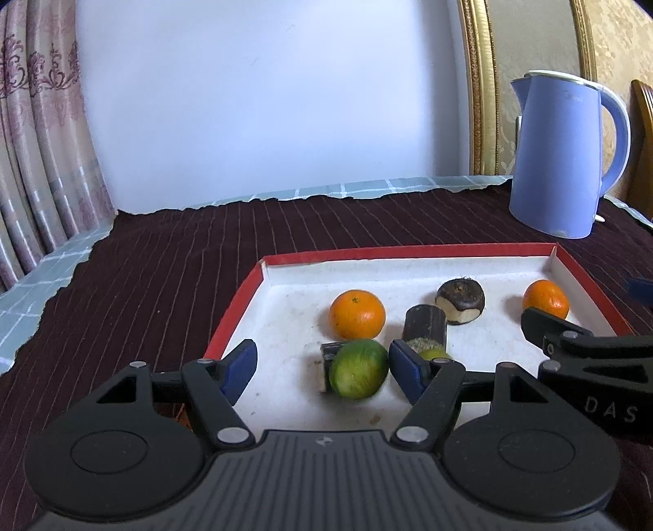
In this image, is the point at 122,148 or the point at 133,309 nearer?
the point at 133,309

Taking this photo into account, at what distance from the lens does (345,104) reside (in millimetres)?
722

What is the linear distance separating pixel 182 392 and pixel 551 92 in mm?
477

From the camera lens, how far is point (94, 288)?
358 millimetres

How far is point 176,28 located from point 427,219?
89.7cm

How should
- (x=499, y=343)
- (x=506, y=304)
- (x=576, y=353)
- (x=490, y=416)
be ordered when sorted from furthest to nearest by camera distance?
(x=506, y=304)
(x=499, y=343)
(x=576, y=353)
(x=490, y=416)

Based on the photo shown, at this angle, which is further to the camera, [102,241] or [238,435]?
[102,241]

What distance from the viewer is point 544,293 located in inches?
7.93

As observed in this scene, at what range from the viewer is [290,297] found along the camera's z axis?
0.954 ft

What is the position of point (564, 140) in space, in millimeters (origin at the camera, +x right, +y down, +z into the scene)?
(321, -176, 285)

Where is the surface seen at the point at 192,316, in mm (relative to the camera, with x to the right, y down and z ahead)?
(-132, 44, 287)

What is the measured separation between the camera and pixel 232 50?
657 mm

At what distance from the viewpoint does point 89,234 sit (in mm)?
615

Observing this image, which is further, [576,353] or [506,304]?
[506,304]

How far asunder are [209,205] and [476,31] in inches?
28.83

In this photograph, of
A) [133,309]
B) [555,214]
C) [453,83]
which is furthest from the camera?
[453,83]

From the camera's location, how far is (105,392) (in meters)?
0.068

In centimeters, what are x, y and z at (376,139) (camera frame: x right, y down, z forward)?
(14.2, -36.0, 76.5)

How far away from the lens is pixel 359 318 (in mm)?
219

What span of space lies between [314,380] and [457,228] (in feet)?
0.954

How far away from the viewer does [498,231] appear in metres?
0.366

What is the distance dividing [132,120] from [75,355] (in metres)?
0.877

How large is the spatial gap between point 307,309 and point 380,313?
76 mm
